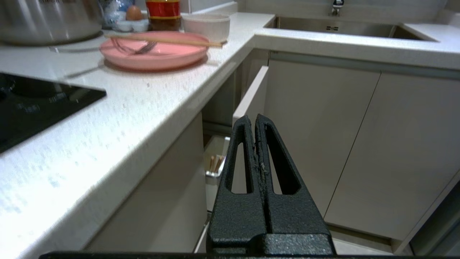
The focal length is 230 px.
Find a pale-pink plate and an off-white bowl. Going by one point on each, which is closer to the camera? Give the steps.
Pale-pink plate: pixel (131, 61), depth ≈ 35.5 cm
Off-white bowl: pixel (210, 25), depth ≈ 50.5 cm
Depths: 35.5 < 50.5
Answer: pale-pink plate
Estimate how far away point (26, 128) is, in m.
0.215
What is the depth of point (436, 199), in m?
0.823
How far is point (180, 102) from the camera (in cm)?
28.4
